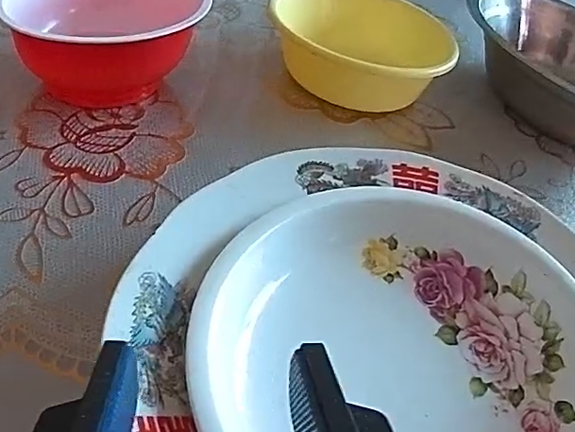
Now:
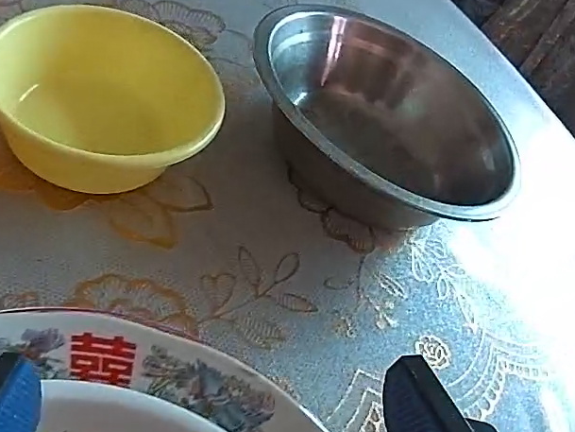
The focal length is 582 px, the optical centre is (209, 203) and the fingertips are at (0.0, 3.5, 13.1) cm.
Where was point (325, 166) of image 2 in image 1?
[539, 89]
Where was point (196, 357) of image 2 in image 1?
[482, 183]
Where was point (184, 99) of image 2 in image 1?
[427, 40]
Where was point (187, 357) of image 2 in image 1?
[475, 183]
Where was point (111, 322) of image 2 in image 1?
[419, 158]
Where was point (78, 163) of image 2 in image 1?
[364, 73]
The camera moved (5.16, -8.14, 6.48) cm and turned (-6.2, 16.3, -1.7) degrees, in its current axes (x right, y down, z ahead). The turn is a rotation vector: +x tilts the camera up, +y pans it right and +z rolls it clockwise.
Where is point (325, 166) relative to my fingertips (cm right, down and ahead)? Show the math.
Same point in image 1: (539, 89)
Lens distortion: too large to triangulate
Depth: about 27.8 cm
Right of the camera = (x - centre x) * depth / focal length = (325 - 209) * 27.8 / 582 = 5.5 cm
Down from the camera = (y - centre y) * depth / focal length = (166 - 203) * 27.8 / 582 = -1.8 cm
Offset = (right, down, depth) - fingertips = (5.5, -1.8, 27.8) - (0.0, 3.5, 13.1) = (5.5, -5.3, 14.7) cm
Between the fingers? no
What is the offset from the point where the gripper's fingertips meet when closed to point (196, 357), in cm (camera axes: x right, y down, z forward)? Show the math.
Same point in image 1: (482, 183)
Lens distortion: large, but it has little effect on this depth
With the camera's turn undone = (482, 183) rotated by (6.2, -16.3, 1.7) degrees = (302, 129)
Shift in y = 129 - 357 = -228 px
Pixels from centre = 129 - 203 = -74 px
Depth = (focal length * move down - pixels from centre * move ahead) / shift = (582 * (-8.14) - (-74) * 6.48) / (-228) = (-4737.48 - (-479.52)) / (-228) = -4257.96 / (-228) = 18.7 cm
Right of the camera: about -0.4 cm
Down from the camera: about 5.1 cm
Offset = (right, down, depth) - fingertips = (-0.4, 5.1, 18.7) - (0.0, 3.5, 13.1) = (-0.4, 1.6, 5.6) cm
Between the fingers? no
